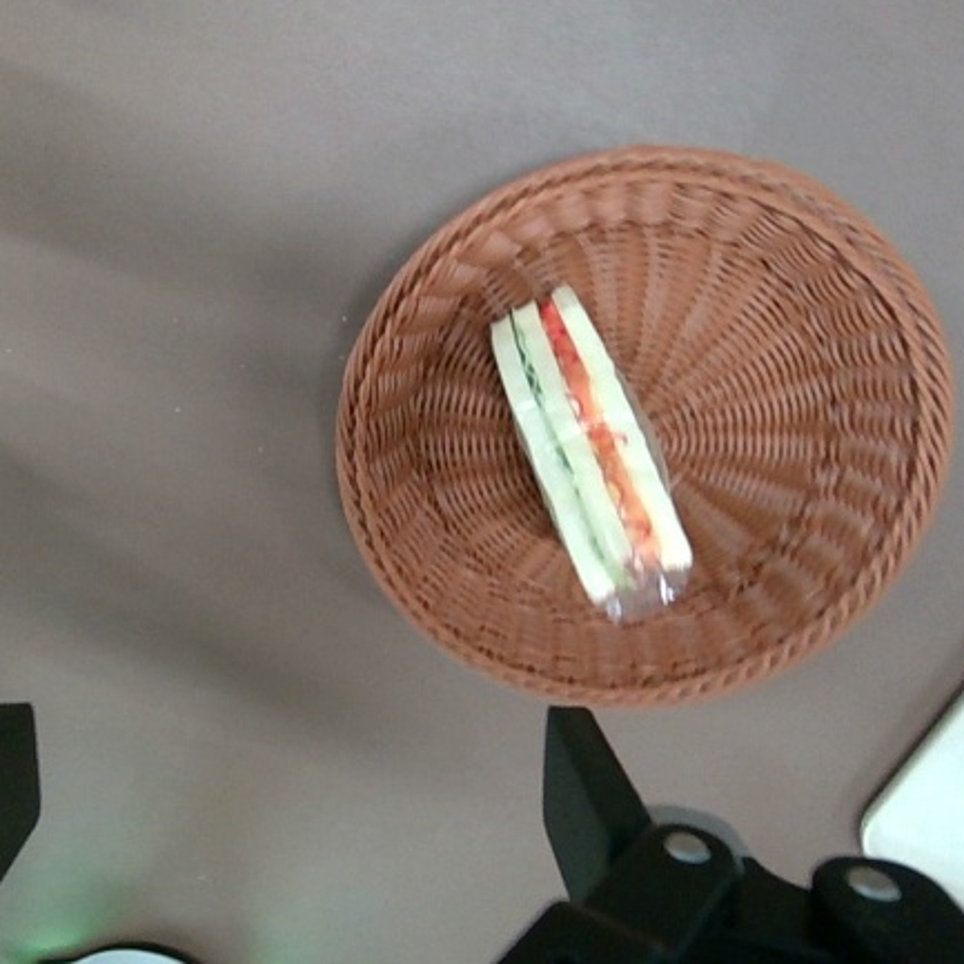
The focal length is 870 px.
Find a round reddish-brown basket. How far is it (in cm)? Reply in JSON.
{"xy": [824, 294], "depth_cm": 41.6}
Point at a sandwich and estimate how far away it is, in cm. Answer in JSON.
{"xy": [591, 448], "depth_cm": 39.2}
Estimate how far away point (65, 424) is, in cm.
51.5
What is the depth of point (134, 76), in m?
0.444
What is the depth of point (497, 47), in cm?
42.0
